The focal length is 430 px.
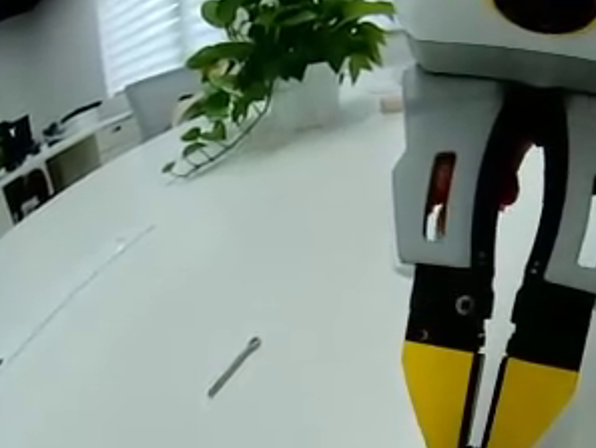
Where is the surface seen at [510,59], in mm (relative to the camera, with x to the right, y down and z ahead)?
(51, -46, 96)

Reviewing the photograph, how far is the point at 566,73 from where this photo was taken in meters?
0.091

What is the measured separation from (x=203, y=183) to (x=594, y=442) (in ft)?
1.970

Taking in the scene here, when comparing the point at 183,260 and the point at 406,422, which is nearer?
the point at 406,422

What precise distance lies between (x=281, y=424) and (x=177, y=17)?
11.338 feet

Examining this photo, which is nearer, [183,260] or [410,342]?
[410,342]

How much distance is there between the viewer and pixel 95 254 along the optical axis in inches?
20.04

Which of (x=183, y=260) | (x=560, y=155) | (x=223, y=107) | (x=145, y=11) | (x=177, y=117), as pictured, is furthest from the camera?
(x=145, y=11)

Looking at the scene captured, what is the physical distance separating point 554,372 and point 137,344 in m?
0.298

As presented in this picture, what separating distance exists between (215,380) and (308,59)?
1.971 ft

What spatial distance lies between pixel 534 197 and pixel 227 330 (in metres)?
0.322

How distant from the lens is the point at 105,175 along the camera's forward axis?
967 millimetres

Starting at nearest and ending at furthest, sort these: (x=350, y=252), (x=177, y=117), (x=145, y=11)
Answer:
(x=350, y=252) < (x=177, y=117) < (x=145, y=11)

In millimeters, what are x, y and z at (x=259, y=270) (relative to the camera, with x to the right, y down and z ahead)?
(-33, 38, 362)

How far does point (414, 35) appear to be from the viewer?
0.100 meters

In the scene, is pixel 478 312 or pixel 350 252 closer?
pixel 478 312

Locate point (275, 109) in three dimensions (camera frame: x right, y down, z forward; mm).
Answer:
(-52, -216, 796)

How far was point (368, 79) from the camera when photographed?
1.452 meters

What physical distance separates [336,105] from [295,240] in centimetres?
50.9

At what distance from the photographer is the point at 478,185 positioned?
0.112 metres

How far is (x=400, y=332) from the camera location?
0.822 ft

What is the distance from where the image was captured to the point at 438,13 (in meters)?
0.089

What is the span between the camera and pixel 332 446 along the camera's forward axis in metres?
0.188
